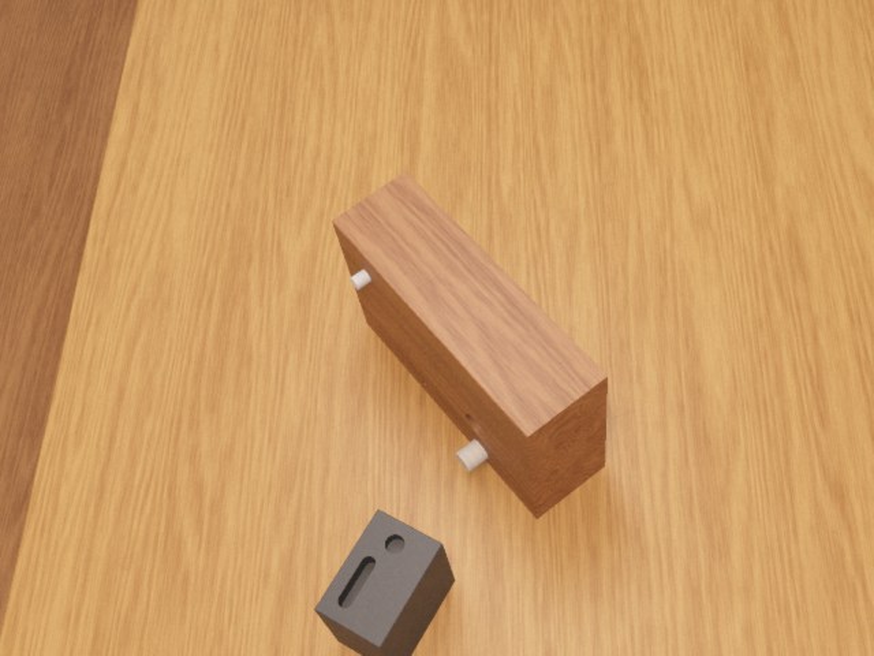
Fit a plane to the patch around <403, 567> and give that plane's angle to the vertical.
approximately 90°
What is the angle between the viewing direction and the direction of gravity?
approximately 31°
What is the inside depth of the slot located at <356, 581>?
approximately 1.1 centimeters
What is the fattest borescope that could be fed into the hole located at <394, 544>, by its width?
approximately 1.1 centimeters
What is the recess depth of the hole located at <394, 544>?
approximately 0.8 centimeters
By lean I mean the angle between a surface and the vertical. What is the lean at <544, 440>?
approximately 0°
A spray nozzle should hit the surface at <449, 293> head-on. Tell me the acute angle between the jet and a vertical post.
approximately 0°
